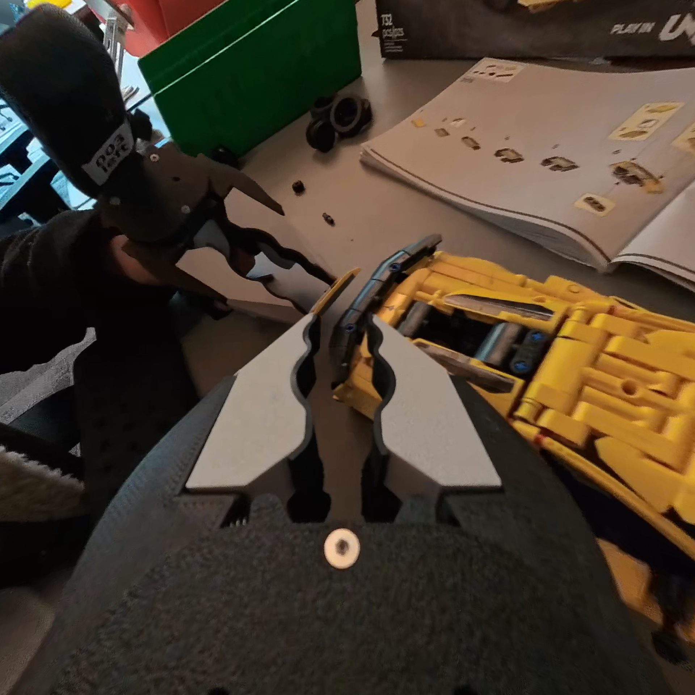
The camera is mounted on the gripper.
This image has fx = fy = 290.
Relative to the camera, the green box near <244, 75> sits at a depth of 0.358 m.
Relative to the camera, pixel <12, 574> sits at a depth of 0.199 m.
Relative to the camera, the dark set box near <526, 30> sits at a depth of 0.304 m.
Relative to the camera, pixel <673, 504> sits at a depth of 0.090 m.
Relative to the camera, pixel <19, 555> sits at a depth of 0.200 m.
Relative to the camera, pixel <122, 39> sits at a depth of 0.651 m.
